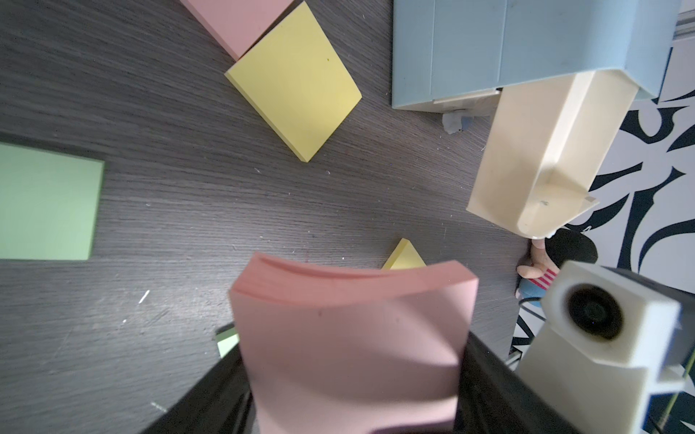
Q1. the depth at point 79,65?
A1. Somewhere near 12.6 centimetres.

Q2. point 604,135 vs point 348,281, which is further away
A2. I'd go with point 604,135.

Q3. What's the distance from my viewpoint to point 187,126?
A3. I'd estimate 15.6 centimetres.

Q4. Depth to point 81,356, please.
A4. Depth: 14.5 centimetres.

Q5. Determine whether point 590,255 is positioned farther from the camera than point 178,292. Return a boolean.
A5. True

